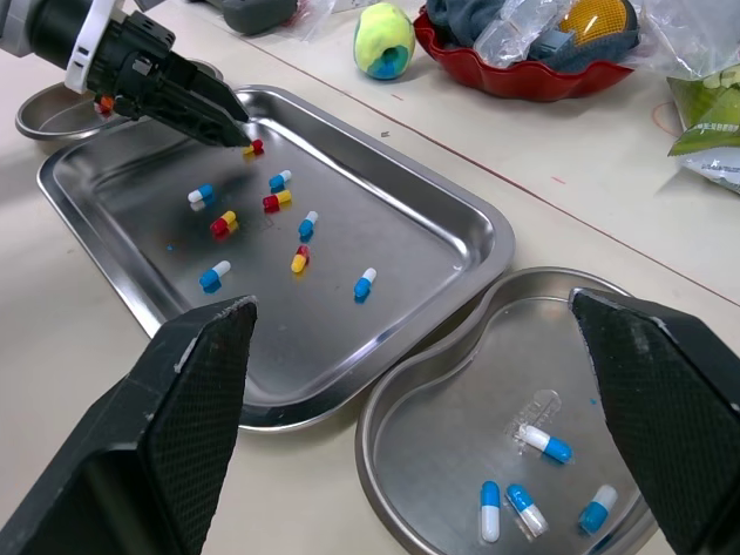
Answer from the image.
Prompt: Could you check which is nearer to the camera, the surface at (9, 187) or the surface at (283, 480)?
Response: The surface at (283, 480).

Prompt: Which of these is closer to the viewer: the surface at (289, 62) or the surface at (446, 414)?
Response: The surface at (446, 414).

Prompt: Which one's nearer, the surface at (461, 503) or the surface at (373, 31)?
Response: The surface at (461, 503).

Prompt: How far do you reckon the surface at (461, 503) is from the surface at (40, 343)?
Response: Approximately 23.4 centimeters.

